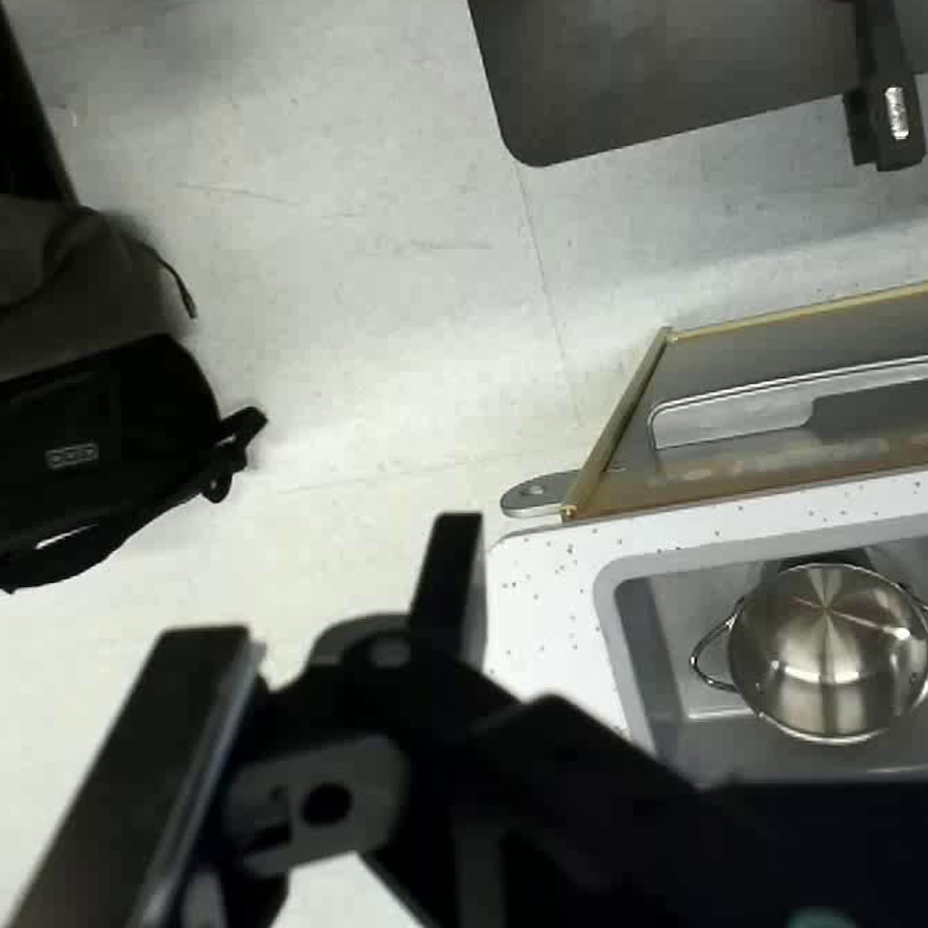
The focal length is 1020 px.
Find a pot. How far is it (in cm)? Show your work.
Position in the image: (832, 653)
Edges: (743, 593), (914, 706)
Span in the image = √((914 - 743)² + (706 - 593)²) = 205 px
True span ≈ 13.2 cm
Distance from the camera = focal length × true span / span in the image = 1020 × 13.2 / 205 = 65.7 cm
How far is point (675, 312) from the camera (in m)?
1.231
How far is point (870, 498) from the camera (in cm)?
61.9
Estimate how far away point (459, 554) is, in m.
0.140
